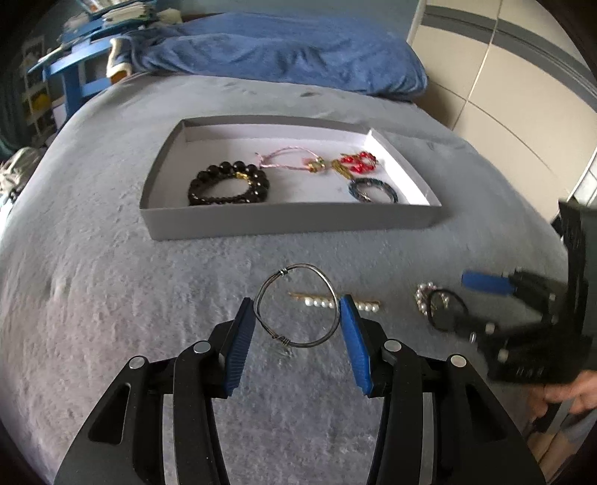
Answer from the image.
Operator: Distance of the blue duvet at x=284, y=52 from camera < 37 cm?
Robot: no
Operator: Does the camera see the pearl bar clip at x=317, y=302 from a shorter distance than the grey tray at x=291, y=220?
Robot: yes
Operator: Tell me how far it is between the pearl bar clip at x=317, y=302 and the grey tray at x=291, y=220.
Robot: around 6.8 cm
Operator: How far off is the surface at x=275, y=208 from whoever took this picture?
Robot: around 16.7 cm
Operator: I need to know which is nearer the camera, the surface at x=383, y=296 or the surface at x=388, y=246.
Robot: the surface at x=383, y=296
